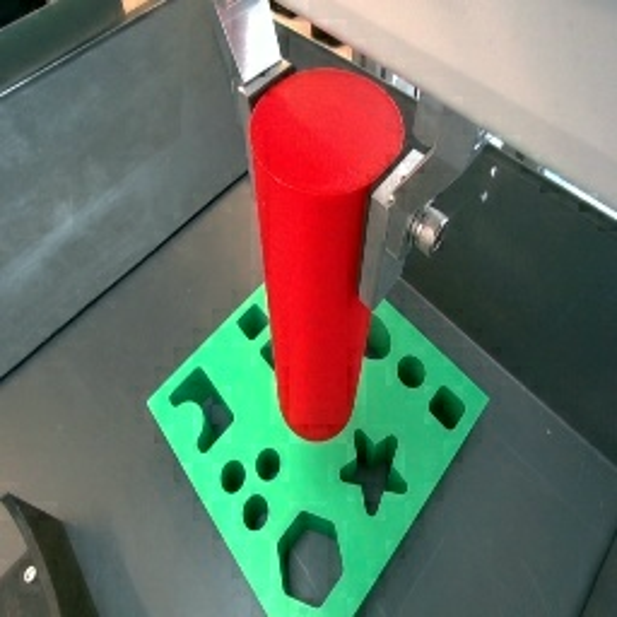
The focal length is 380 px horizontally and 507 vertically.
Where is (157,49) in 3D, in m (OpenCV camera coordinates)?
(-0.198, -0.268, 0.514)

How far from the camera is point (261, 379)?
0.37 metres

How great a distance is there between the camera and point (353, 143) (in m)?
0.12

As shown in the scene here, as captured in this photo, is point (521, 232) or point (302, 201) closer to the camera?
point (302, 201)

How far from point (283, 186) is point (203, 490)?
0.27m

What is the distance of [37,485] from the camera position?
0.39 m

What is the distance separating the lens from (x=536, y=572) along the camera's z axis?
322mm

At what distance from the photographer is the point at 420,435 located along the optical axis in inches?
13.08

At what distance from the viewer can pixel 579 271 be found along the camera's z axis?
0.31 metres

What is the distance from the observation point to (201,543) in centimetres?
35.3

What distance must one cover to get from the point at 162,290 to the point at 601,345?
474mm

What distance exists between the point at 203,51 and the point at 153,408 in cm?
39.8

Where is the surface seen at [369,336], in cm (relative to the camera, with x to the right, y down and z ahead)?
(7.6, 2.3, 41.9)

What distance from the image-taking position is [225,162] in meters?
0.57

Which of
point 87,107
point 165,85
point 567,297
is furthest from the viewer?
point 165,85

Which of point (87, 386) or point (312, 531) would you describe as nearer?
point (312, 531)

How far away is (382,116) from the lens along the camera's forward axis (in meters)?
0.13

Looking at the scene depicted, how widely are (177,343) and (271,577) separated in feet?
0.79

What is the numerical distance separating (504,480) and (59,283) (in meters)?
0.53

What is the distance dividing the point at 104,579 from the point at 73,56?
0.45 metres

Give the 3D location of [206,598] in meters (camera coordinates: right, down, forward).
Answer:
(-0.085, 0.194, 0.332)

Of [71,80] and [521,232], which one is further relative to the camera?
[71,80]

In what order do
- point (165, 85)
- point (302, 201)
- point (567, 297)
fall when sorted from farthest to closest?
1. point (165, 85)
2. point (567, 297)
3. point (302, 201)
